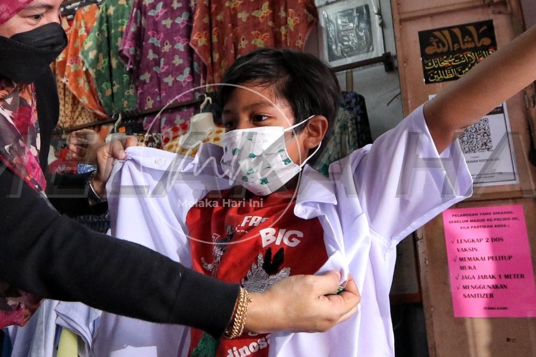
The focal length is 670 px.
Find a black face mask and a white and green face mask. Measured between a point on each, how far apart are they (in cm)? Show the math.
Black face mask: pixel (23, 53), depth ≈ 81.3 cm
White and green face mask: pixel (259, 157), depth ≈ 94.5 cm
Offset in the image plane ≈ 32.2 cm
Depth offset = 94.5 - 81.3 = 13.2 cm
Straight-line distance = √(offset in the image plane² + depth offset²) = √(32.2² + 13.2²) = 34.8 cm
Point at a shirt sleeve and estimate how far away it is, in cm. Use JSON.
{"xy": [9, 215], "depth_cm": 69.2}
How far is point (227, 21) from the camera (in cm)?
190.9
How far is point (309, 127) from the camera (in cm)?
98.1
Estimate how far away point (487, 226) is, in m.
1.372
